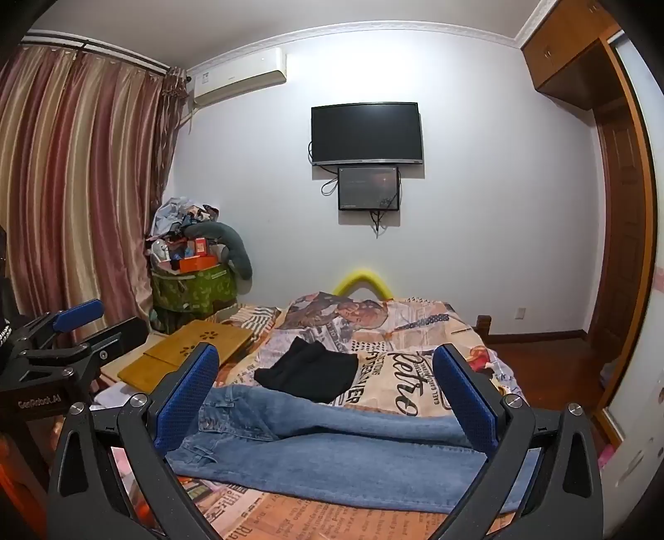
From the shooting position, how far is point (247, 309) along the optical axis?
4.346 feet

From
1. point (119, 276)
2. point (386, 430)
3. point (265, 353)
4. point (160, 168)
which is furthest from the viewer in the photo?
point (160, 168)

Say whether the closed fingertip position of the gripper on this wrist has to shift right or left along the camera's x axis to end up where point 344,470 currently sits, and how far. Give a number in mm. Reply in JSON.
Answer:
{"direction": "right", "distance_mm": 29}

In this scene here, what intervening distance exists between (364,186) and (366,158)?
19.4cm

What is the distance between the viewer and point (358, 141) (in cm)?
150.8

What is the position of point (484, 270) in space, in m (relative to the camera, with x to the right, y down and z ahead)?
(1.137, -0.040, 1.564)

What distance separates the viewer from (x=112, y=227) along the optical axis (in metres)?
1.324

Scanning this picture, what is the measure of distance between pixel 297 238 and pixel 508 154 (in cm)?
169.0

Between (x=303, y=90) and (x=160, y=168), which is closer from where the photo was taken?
(x=303, y=90)

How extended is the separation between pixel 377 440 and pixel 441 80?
2.055 metres

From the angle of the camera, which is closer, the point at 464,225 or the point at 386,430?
the point at 386,430

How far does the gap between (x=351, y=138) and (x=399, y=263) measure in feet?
2.970

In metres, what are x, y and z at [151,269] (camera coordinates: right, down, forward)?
(-1.370, -0.051, 1.707)

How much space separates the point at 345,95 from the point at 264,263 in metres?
1.403

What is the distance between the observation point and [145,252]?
1.674 meters

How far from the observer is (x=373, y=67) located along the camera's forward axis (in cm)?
138.9

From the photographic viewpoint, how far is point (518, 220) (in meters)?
1.411

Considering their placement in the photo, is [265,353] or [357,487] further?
[265,353]

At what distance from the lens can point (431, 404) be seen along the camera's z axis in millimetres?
508

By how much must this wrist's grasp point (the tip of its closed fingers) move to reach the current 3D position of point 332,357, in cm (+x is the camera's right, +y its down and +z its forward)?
(2.5, 22.8, 67.4)

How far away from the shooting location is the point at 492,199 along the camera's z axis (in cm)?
143.4

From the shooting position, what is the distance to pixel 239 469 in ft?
0.953

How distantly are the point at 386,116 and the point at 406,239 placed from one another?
2.782 ft

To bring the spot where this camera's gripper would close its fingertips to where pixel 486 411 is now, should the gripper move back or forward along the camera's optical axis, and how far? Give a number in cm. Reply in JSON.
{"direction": "back", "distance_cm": 6.2}

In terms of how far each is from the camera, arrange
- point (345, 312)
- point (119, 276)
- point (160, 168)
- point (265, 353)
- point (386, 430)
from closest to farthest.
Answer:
1. point (386, 430)
2. point (265, 353)
3. point (345, 312)
4. point (119, 276)
5. point (160, 168)

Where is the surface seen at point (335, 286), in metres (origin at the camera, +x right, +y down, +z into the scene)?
(0.082, 0.076, 1.855)

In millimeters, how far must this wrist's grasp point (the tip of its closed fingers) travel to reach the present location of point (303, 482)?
288
